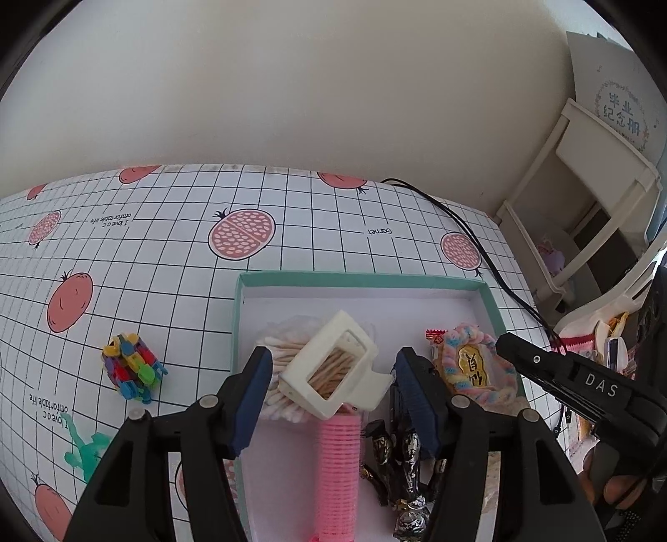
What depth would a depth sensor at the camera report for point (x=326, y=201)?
28.5cm
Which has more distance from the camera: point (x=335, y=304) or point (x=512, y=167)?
point (x=512, y=167)
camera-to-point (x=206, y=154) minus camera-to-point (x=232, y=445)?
27.6cm
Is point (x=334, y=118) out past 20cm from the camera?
yes
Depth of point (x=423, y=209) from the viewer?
32.5cm
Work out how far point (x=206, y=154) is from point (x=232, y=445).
41.7cm
